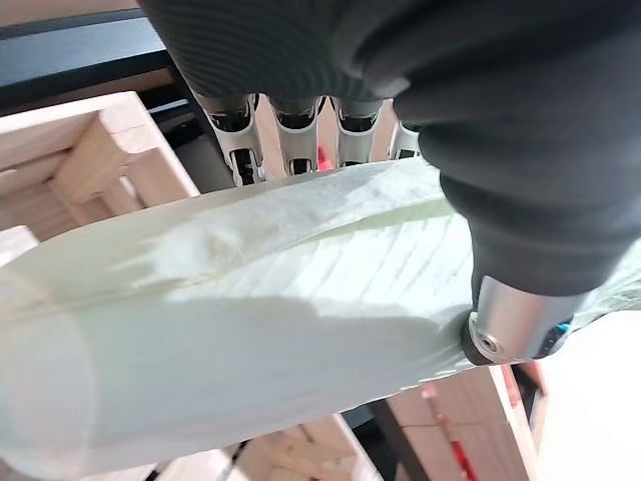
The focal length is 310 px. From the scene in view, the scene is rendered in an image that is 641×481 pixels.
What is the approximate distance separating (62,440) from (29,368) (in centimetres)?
2.8

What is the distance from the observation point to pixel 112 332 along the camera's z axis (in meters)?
0.10

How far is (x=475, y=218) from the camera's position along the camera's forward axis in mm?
73

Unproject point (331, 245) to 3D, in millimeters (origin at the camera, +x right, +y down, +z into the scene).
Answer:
(1, -5, 111)

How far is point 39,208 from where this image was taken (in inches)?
11.62

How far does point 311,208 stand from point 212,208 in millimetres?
36

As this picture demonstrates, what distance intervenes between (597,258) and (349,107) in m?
0.10

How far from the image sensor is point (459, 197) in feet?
0.24

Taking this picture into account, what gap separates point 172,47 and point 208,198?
5.3 cm

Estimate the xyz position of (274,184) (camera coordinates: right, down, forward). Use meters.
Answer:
(-0.020, -0.029, 0.122)

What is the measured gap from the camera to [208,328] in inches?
4.19

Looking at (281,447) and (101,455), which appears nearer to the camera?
(101,455)

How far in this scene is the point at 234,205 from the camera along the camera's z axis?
115 mm

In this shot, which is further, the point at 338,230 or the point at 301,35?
the point at 338,230

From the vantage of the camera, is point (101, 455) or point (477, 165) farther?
point (101, 455)

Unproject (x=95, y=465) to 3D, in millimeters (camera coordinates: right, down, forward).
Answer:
(-84, 75, 113)

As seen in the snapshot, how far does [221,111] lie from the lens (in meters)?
0.11

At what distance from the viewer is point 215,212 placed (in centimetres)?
11.2

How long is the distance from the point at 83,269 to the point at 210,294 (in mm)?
41

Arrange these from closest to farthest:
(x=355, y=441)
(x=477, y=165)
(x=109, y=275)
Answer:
1. (x=477, y=165)
2. (x=109, y=275)
3. (x=355, y=441)

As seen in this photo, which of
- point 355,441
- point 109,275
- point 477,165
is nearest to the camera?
point 477,165

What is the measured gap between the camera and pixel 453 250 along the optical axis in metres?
0.12
